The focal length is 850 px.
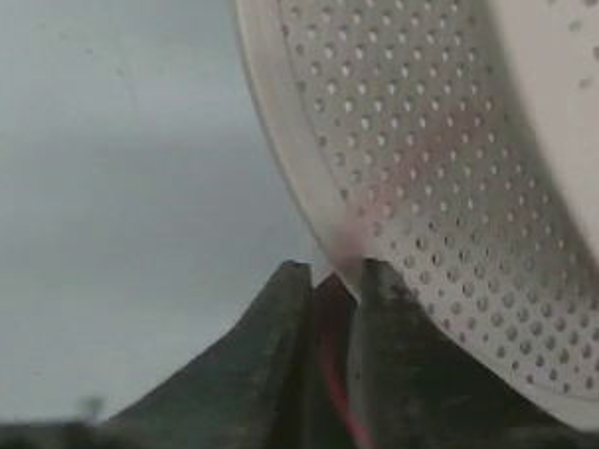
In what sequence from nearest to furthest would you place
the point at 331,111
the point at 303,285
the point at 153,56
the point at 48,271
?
the point at 303,285
the point at 331,111
the point at 48,271
the point at 153,56

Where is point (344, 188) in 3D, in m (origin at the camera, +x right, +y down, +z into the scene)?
(0.008, -0.007, 0.154)

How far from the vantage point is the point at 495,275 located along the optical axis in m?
0.15

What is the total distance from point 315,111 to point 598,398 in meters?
0.07

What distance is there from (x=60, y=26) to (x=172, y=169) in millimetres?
92

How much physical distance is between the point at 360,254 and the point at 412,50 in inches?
1.48

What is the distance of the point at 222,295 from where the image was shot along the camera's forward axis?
1.435 feet

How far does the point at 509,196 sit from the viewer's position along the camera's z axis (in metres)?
0.15

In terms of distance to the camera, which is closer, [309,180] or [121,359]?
[309,180]

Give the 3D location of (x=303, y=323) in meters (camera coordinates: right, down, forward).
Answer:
(0.001, 0.013, 0.112)

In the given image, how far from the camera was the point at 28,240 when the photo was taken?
1.278 feet

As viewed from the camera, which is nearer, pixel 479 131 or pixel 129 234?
pixel 479 131

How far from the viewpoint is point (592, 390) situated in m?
0.15

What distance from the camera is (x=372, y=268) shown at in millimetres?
135

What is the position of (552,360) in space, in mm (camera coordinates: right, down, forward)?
(46, 25, 154)

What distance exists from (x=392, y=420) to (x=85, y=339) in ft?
1.07

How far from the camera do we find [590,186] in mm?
97

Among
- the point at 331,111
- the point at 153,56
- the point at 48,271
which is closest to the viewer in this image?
the point at 331,111

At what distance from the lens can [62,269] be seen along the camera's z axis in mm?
394

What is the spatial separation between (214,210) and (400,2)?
1.030ft

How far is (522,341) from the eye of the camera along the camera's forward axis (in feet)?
0.50
